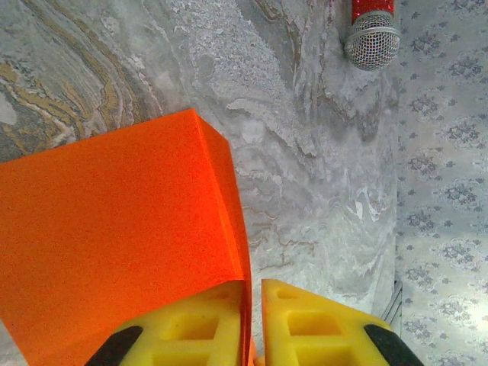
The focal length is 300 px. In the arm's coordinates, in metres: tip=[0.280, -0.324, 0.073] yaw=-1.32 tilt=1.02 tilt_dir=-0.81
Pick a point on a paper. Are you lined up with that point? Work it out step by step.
Paper: at (122, 236)
Where the gripper would land if lowered vertically: (173, 274)
Offset right in the picture ≈ -0.017 m
Offset up in the picture ≈ 0.016 m
Picture right, in the arm's axes = (cos(yaw), sin(yaw)) = (cos(-1.32), sin(-1.32)) = (0.248, -0.969)
Picture up, in the arm's axes = (-sin(yaw), cos(yaw)) = (0.969, 0.248)
Move = offset right × picture right + offset up × picture up = -0.017 × (0.248, -0.969) + 0.016 × (0.969, 0.248) = (0.011, 0.020) m
Goal = tip + move = (0.280, -0.324) + (0.011, 0.020) = (0.291, -0.304) m
Distance to move = √(0.011² + 0.020²) = 0.023 m
Lined up (within 0.02 m)? 0.023 ≥ 0.02, so no
